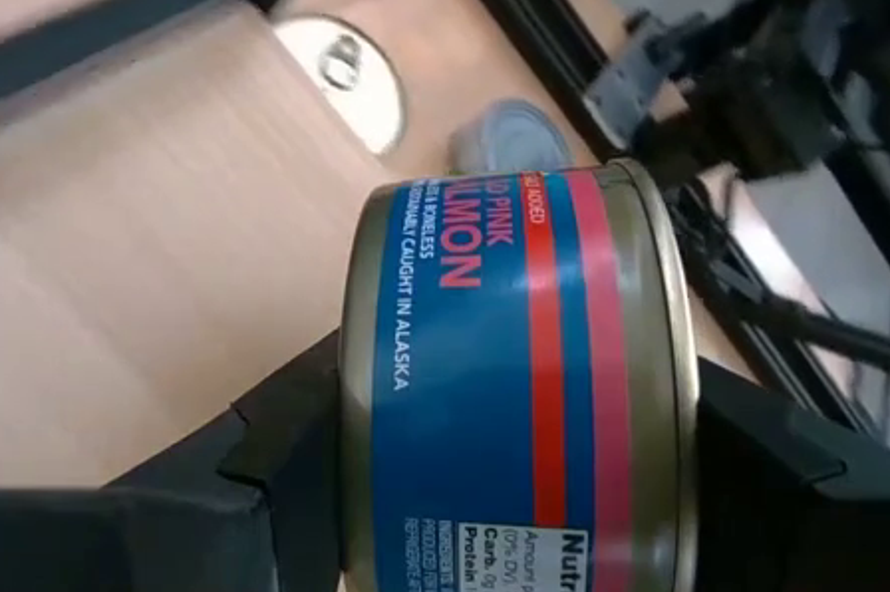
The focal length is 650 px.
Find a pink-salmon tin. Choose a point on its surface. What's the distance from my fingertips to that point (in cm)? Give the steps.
Where the fingertips would meet: pixel (481, 361), depth ≈ 11.0 cm
Pink-salmon tin: pixel (527, 384), depth ≈ 7.6 cm
Ahead = object depth - fingertip depth = 7.6 - 11.0 = -3.4 cm
Right of the fingertips ≈ 0.2 cm
Down from the fingertips ≈ -0.3 cm
Total distance = √(ahead² + right² + down²) = √((-3.4)² + 0.2² + (-0.3)²) = 3.4 cm
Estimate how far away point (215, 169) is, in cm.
16.4
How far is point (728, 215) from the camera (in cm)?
60.5
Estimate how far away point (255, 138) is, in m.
0.173
